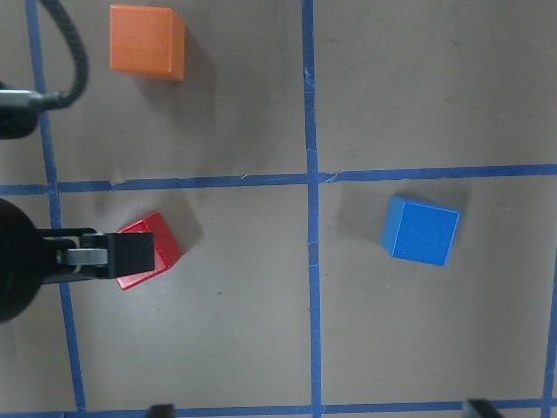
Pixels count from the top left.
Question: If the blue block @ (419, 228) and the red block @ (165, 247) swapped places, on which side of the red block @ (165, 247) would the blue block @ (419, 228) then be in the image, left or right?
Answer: left

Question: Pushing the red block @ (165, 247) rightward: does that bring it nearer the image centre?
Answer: yes

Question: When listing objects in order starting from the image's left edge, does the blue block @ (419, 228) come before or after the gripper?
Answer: after

